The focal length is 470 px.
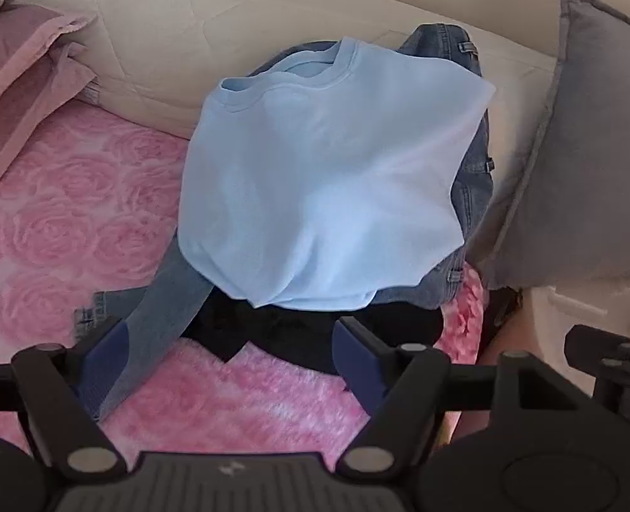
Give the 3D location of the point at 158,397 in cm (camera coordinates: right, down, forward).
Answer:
(-16.8, 16.1, 48.9)

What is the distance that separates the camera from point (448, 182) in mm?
502

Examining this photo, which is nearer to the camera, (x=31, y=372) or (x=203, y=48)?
(x=31, y=372)

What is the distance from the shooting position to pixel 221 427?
0.481 metres

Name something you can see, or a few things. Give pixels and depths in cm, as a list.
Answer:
- cream padded backrest [165, 16]: 61.5 cm
- pink rose-patterned blanket [0, 262]: 53.8 cm

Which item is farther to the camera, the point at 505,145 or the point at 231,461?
the point at 505,145

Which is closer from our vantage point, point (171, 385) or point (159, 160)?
point (171, 385)

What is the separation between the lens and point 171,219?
645mm

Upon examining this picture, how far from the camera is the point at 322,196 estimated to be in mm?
430

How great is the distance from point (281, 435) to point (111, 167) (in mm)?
484

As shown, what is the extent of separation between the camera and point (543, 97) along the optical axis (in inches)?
22.09

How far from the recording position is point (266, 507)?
2.24 inches

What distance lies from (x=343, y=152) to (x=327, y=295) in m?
0.140

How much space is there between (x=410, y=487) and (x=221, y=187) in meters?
0.469

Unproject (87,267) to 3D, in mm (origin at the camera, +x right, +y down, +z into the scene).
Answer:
(-298, 19, 572)

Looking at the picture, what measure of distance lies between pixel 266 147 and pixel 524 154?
0.355 meters

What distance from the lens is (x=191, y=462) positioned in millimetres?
64

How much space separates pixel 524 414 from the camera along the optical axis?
7.6cm
